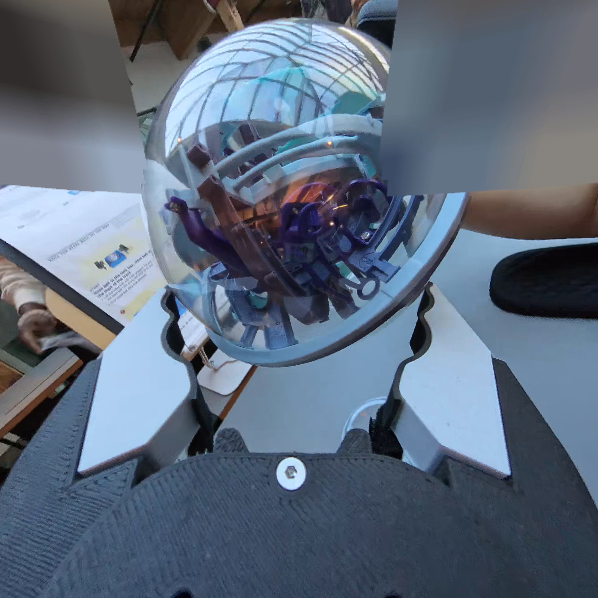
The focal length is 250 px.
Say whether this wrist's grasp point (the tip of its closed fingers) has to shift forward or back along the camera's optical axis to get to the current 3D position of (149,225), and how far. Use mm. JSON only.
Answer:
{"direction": "back", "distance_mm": 45}

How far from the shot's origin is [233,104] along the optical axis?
9.4 centimetres

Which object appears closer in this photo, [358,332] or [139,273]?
[358,332]

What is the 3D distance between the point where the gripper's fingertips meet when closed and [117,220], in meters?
0.454

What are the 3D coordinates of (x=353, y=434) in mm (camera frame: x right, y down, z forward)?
(13, 33, 60)

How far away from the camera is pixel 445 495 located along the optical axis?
0.154ft

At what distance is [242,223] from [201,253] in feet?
0.073

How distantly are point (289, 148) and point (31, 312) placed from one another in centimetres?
96.2

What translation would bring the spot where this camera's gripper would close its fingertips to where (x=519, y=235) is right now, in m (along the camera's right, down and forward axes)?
(0.300, -0.072, 0.188)

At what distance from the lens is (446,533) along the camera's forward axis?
43 mm

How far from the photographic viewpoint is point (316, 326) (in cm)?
9.9

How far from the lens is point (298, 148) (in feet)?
0.297

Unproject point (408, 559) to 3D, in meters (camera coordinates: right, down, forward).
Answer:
(0.017, 0.041, 0.040)

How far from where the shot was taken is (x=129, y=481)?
0.173 feet

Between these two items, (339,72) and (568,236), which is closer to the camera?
(339,72)

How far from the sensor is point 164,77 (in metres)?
4.165

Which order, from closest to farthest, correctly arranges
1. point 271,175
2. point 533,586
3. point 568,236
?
point 533,586
point 271,175
point 568,236

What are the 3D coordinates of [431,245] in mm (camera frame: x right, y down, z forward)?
(45, -18, 86)

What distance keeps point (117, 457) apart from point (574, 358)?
409 millimetres

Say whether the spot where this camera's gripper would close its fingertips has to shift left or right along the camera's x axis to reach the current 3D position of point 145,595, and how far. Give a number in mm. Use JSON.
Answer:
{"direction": "left", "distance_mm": 22}

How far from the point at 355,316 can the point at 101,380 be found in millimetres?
84

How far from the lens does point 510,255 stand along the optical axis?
1.298ft

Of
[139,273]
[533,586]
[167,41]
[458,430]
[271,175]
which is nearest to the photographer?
[533,586]

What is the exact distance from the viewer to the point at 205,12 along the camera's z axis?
3.694m

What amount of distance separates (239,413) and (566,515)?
48.1cm

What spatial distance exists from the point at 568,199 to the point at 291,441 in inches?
18.50

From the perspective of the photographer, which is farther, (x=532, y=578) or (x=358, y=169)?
(x=358, y=169)
